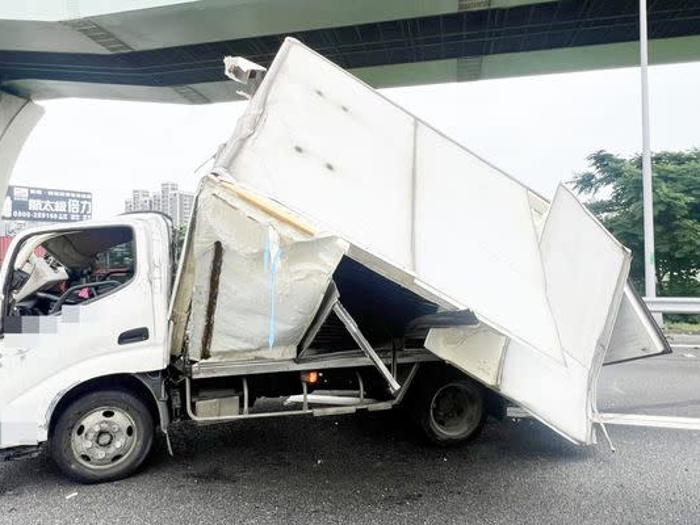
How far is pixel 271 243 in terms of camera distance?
255cm

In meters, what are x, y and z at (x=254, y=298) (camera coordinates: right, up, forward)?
(-0.55, -0.21, 3.00)

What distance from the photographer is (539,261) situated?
334cm

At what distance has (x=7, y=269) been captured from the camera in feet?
11.7

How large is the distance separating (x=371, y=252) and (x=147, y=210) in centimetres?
231

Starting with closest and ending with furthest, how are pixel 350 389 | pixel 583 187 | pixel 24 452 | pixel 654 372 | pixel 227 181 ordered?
pixel 227 181 → pixel 24 452 → pixel 350 389 → pixel 654 372 → pixel 583 187

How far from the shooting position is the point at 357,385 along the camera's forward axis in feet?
13.6

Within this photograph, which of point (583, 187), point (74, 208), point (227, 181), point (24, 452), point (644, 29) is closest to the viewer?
point (227, 181)

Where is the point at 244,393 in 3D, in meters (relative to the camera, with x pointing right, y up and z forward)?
(-0.77, -0.95, 3.80)

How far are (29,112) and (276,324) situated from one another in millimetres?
21546

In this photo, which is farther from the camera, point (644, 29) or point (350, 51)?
point (350, 51)

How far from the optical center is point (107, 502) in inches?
132

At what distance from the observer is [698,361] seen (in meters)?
7.56

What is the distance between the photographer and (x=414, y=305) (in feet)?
13.6

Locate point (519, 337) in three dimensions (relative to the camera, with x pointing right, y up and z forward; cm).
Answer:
(88, -39, 274)

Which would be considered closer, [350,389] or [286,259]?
[286,259]

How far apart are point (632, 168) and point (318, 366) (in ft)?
43.2

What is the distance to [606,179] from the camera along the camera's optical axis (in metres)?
14.5

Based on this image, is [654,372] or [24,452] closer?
[24,452]

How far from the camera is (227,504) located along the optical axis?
332 centimetres

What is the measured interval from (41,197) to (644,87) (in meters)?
48.3

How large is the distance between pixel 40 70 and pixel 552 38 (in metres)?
16.5

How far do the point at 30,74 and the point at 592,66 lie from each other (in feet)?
61.9
